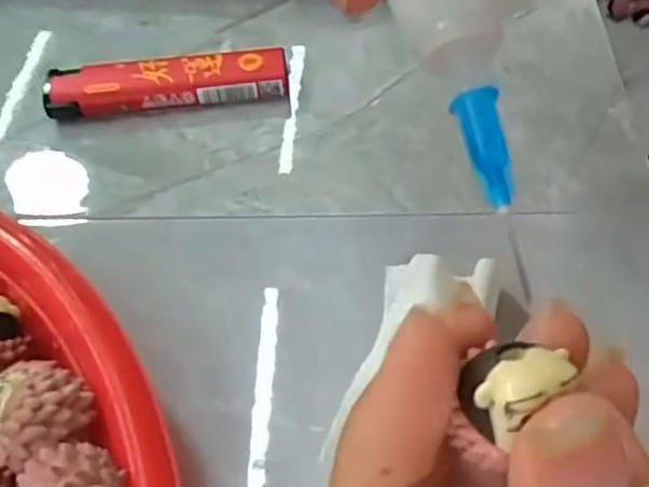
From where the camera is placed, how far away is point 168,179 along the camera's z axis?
205 mm

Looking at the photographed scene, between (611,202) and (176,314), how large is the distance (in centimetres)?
12.4

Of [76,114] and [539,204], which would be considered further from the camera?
[76,114]

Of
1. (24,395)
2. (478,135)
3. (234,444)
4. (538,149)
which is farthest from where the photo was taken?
(538,149)

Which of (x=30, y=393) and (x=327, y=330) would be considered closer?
(x=30, y=393)

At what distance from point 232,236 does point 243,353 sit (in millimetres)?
37

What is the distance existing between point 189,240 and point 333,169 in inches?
1.89

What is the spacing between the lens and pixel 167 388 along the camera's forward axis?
16.7cm

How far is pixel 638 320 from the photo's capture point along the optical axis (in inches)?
6.70

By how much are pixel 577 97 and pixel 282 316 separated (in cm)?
11.9

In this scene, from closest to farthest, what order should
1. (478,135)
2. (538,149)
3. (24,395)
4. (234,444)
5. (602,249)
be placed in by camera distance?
(478,135) → (24,395) → (234,444) → (602,249) → (538,149)

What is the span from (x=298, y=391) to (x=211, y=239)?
0.176 ft

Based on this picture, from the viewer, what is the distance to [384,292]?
178mm

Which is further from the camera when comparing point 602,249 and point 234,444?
point 602,249

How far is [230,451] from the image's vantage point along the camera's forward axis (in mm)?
156

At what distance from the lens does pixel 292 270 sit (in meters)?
0.18

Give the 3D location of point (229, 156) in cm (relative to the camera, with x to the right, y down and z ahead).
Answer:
(-3.0, -2.7, 20.9)

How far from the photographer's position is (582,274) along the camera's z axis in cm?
17.8

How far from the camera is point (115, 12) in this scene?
255mm

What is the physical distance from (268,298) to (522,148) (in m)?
0.09

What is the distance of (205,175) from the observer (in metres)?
0.21

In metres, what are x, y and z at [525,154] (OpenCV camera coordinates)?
(0.060, -0.027, 0.202)

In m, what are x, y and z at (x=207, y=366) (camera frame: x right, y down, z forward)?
(-0.030, 0.031, 0.170)
